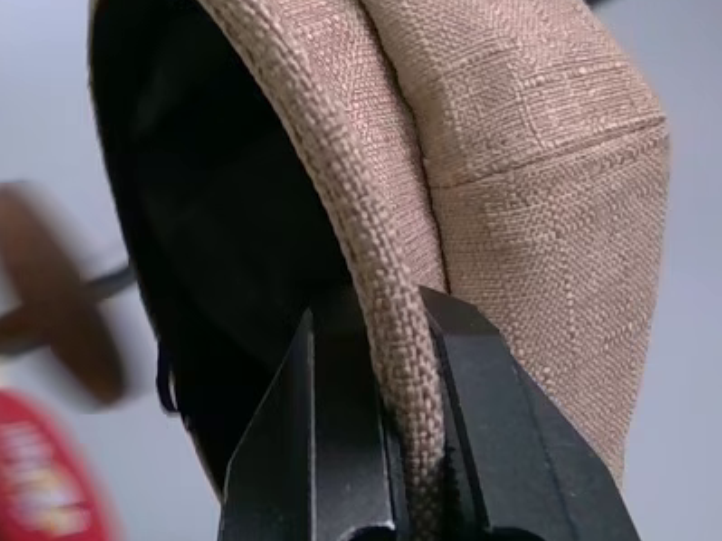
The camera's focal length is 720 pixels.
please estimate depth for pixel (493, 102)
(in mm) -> 108mm, roughly.
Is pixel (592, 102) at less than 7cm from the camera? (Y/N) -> N
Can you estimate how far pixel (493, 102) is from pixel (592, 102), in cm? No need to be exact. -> About 2cm, straight-line.
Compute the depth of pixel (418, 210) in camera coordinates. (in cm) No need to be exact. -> It's 10cm away.
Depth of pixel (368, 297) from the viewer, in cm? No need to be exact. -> Its depth is about 7cm.
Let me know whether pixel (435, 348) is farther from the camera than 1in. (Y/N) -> Y
